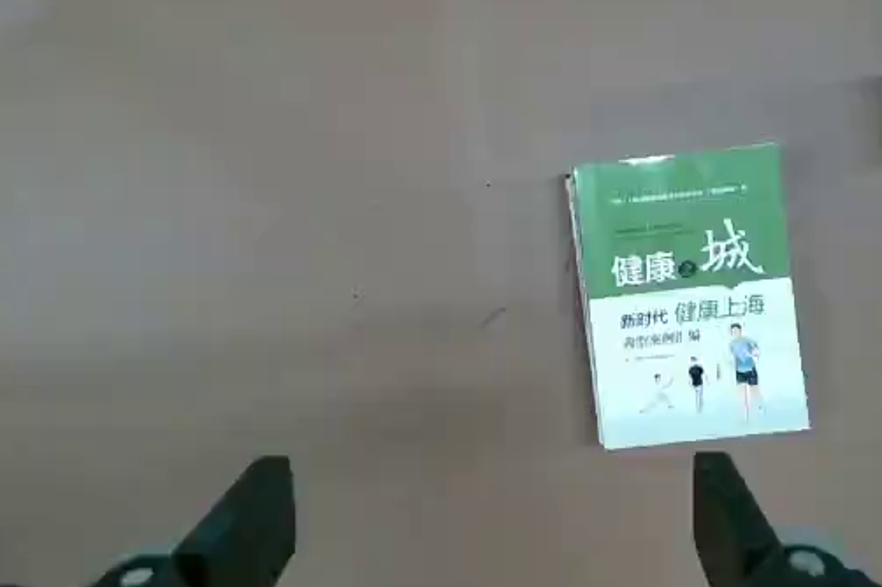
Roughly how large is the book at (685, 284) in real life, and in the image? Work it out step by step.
Real span: about 23.9 cm
Opposite edges: (671, 156), (702, 440)
Span in pixels = sqrt((702 - 671)^2 + (440 - 156)^2) = 286 px
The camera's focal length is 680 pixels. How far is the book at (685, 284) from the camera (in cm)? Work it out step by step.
Depth = focal length * real span / span in pixels = 680 * 23.9 / 286 = 56.8 cm
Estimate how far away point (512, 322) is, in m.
0.610
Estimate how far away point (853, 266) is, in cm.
61.0
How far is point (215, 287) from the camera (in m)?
0.612
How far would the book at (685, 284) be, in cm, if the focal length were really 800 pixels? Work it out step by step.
Depth = focal length * real span / span in pixels = 800 * 23.9 / 286 = 66.9 cm
